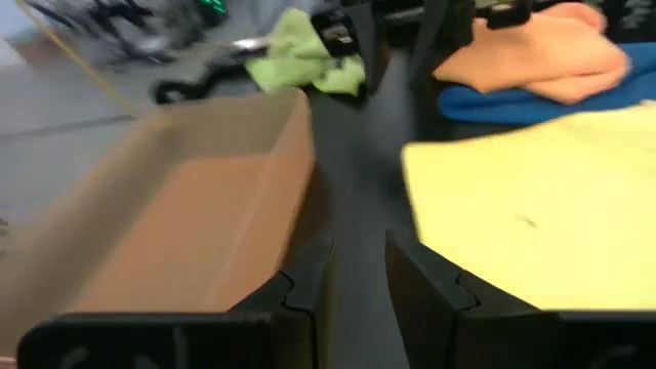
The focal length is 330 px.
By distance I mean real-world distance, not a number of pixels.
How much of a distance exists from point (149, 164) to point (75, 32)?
5120 mm

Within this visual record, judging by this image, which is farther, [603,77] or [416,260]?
[603,77]

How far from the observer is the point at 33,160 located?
2.674 m

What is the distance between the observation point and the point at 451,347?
0.062 meters

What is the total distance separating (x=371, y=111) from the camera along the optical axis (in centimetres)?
38.4

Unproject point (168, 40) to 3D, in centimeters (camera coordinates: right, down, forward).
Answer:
(-196.7, -179.1, 399.7)

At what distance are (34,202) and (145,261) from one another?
2.602 m

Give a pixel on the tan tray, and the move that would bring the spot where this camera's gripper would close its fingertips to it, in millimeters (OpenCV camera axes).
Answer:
[196,195], offset (-147, -11, 228)

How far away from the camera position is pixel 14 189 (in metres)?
2.359

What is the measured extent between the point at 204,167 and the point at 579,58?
0.390 metres

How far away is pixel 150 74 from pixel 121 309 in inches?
162.43

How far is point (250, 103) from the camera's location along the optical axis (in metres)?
0.325

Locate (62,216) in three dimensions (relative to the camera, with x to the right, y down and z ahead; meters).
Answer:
(-0.216, 0.023, 0.264)

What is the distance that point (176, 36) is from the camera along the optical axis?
4155mm

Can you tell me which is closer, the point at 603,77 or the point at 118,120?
the point at 603,77

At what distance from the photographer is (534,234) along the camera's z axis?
0.705ft

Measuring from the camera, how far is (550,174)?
0.247m

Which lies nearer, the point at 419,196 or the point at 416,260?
the point at 416,260
